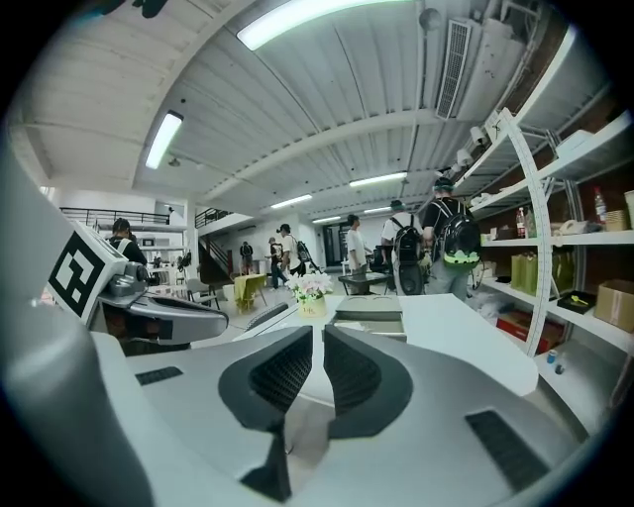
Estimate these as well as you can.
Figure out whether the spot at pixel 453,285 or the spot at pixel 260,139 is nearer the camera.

the spot at pixel 453,285

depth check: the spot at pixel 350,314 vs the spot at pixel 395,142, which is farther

the spot at pixel 395,142

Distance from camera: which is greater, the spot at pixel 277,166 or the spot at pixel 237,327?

the spot at pixel 277,166

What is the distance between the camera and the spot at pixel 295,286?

approx. 0.58 meters

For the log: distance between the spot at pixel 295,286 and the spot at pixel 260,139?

approx. 2.48 meters

